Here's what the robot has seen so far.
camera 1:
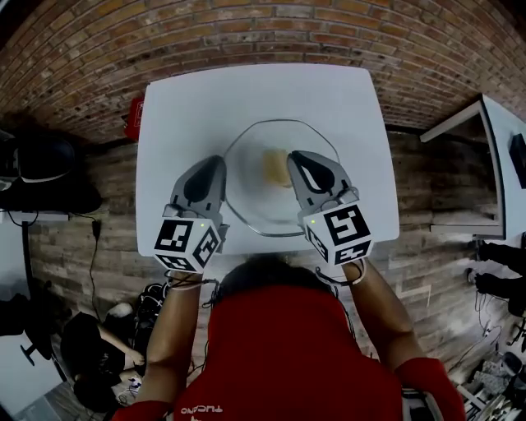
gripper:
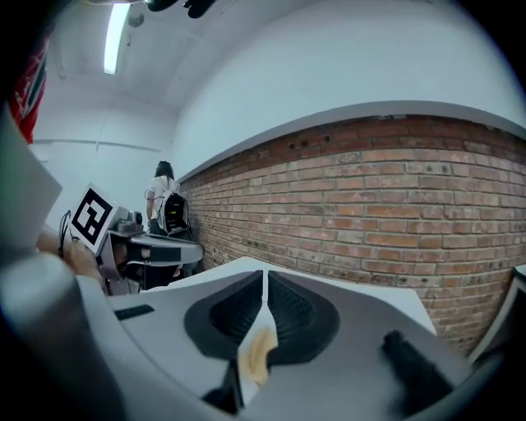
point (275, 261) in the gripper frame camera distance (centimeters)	72.3
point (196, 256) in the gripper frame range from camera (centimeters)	15.8
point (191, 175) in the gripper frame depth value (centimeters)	141.8
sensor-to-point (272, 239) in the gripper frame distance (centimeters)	73.9
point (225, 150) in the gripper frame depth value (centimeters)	81.1
